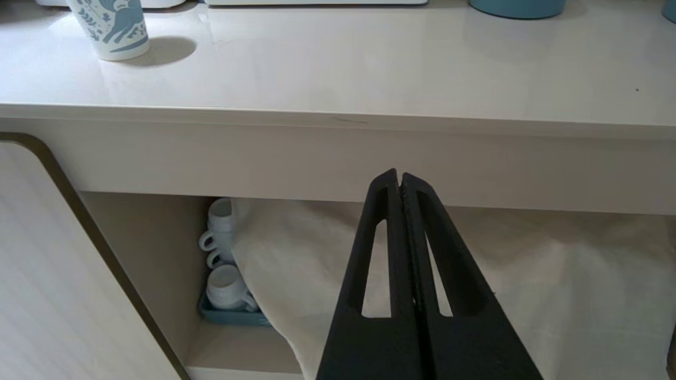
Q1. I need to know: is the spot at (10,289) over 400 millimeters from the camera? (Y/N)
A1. Y

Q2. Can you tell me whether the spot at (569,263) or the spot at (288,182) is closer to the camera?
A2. The spot at (288,182) is closer to the camera.

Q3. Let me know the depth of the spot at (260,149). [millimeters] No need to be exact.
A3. Close to 396 millimeters.

